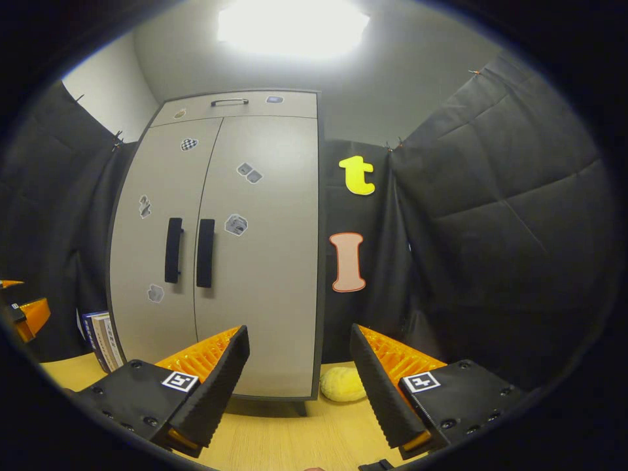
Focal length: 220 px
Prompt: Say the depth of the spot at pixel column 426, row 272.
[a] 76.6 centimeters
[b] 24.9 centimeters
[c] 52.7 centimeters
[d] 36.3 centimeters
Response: [a]

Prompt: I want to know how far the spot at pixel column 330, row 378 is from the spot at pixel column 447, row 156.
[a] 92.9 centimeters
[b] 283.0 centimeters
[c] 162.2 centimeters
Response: [a]

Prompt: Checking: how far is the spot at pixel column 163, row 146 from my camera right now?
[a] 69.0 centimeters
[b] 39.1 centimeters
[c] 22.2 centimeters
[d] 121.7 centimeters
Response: [b]

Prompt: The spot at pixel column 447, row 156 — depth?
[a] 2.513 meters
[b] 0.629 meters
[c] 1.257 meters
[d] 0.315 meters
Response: [b]

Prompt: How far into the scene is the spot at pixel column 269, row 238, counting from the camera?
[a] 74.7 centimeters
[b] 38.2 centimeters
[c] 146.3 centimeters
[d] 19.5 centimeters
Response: [b]

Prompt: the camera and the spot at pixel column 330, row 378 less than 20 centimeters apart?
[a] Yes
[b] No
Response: [b]

